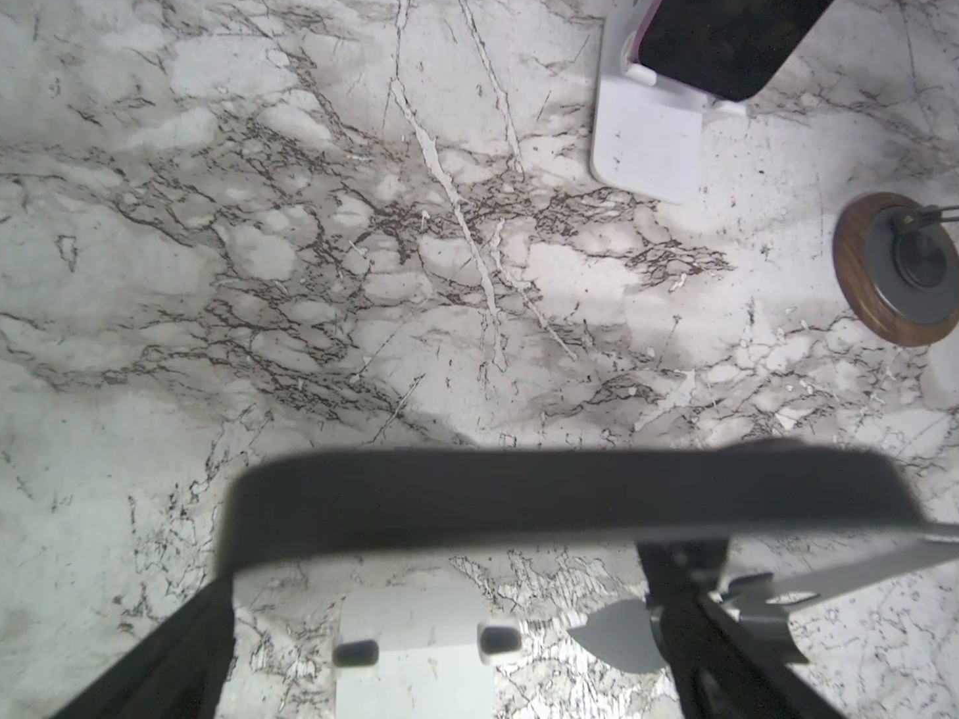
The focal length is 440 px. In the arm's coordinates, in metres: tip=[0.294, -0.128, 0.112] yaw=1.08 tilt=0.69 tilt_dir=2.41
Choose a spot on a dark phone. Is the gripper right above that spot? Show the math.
Dark phone: pixel (740, 4)
Spot straight below the gripper: (395, 527)
Error right in the picture ≈ 0.141 m
Error up in the picture ≈ 0.210 m
Picture right, in the arm's axes = (cos(yaw), sin(yaw)) = (cos(1.08), sin(1.08)) = (0.471, 0.882)
Picture up, in the arm's axes = (-sin(yaw), cos(yaw)) = (-0.882, 0.471)
Move = error right × picture right + error up × picture up = 0.141 × (0.471, 0.882) + 0.210 × (-0.882, 0.471) = (-0.119, 0.223) m
Goal = tip + move = (0.294, -0.128) + (-0.119, 0.223) = (0.175, 0.095) m
Distance to move = √((-0.119)² + 0.223²) = 0.253 m
Lined up (within 0.02 m)? 0.253 ≥ 0.02, so no
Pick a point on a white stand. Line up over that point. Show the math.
White stand: pixel (648, 110)
Spot straight below the gripper: (395, 527)
Error right in the picture ≈ 0.141 m
Error up in the picture ≈ 0.211 m
Picture right, in the arm's axes = (cos(yaw), sin(yaw)) = (cos(1.08), sin(1.08)) = (0.471, 0.882)
Picture up, in the arm's axes = (-sin(yaw), cos(yaw)) = (-0.882, 0.471)
Move = error right × picture right + error up × picture up = 0.141 × (0.471, 0.882) + 0.211 × (-0.882, 0.471) = (-0.120, 0.224) m
Goal = tip + move = (0.294, -0.128) + (-0.120, 0.224) = (0.174, 0.096) m
Distance to move = √((-0.120)² + 0.224²) = 0.254 m
Lined up before the move (within 0.02 m)? 0.254 ≥ 0.02, so no
